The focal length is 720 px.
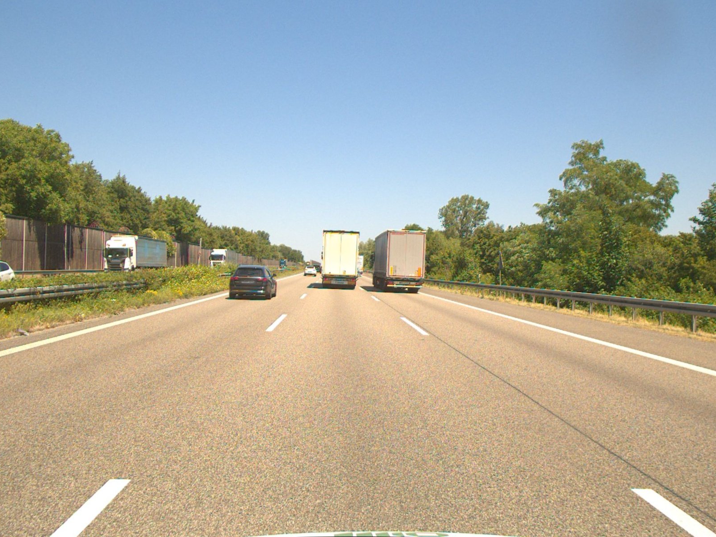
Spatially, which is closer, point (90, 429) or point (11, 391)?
point (90, 429)

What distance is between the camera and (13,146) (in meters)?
66.3

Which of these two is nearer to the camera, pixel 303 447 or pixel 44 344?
pixel 303 447

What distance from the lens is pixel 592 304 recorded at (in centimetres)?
2792

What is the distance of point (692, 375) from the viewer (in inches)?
434

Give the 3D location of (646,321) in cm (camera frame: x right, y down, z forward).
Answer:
(932, 161, 2340)

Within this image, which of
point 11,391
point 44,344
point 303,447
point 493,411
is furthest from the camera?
point 44,344

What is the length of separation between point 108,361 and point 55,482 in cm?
642

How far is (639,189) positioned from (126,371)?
42.0 meters

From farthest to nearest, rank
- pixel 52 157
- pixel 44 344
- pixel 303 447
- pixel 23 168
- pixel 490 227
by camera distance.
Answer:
pixel 490 227 → pixel 52 157 → pixel 23 168 → pixel 44 344 → pixel 303 447

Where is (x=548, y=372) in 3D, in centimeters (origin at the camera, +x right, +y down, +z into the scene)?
(289, 150, 1098)

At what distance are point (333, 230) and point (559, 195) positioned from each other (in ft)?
51.9

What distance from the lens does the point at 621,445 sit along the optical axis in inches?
253

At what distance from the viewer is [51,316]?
1758cm

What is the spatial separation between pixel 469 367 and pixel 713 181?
905 inches

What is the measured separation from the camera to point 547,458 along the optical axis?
19.3 feet

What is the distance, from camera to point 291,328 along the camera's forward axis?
18.1m

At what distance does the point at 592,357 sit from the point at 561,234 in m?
31.7

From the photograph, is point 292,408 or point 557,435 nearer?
point 557,435

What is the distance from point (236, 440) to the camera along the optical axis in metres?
6.41

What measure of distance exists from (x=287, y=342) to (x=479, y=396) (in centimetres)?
658

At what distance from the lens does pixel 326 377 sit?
33.2ft

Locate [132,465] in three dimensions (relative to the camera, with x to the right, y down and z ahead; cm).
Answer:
(-173, 143, 552)
